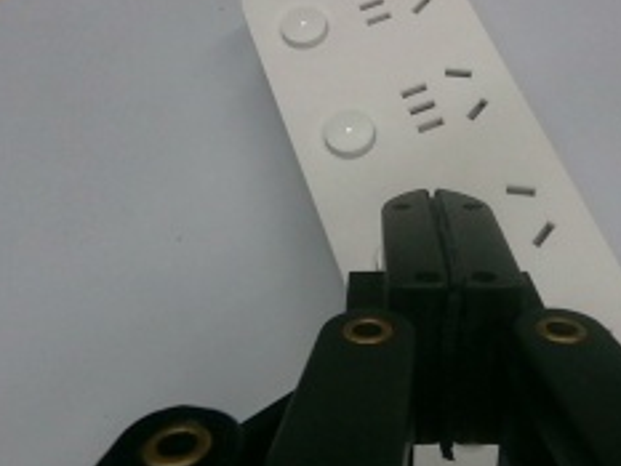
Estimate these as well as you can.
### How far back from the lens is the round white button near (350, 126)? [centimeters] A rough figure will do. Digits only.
17

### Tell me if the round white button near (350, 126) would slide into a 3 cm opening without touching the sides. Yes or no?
Yes

